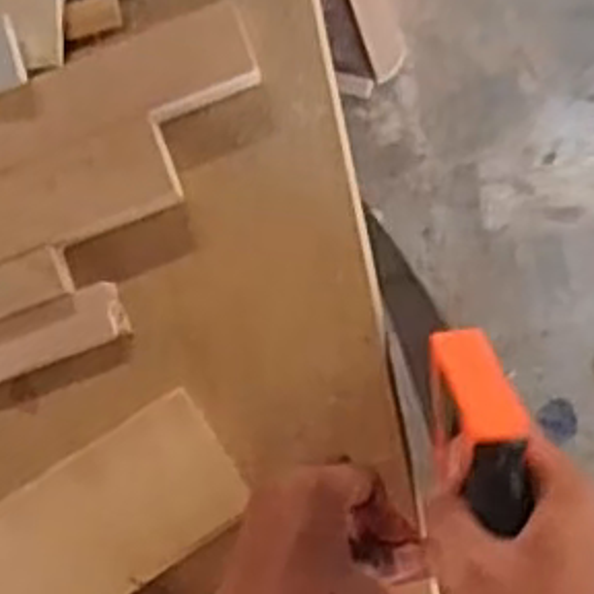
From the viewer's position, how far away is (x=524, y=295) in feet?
4.39

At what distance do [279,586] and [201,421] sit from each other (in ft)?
0.41

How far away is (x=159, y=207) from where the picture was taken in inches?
23.73

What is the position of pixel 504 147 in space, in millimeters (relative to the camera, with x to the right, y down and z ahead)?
(237, -168, 1378)

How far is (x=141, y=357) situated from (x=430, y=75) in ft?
2.88

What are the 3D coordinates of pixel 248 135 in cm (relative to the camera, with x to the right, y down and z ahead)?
(-2.3, -7.8, 60.4)

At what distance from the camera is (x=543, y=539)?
43.3 cm

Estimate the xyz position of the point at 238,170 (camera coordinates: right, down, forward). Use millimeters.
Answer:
(-29, -62, 605)

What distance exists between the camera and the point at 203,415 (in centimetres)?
58.0

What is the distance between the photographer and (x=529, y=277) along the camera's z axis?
4.392 ft

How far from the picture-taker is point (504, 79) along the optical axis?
4.560 ft

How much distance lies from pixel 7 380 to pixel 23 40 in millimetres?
168

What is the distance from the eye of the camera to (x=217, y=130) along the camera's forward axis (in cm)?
60.6

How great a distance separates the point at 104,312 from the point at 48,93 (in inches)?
4.33

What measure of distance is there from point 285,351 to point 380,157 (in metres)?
0.84

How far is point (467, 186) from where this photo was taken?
1378mm

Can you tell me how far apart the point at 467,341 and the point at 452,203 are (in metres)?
0.87

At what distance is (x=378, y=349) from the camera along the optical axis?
58.8 centimetres
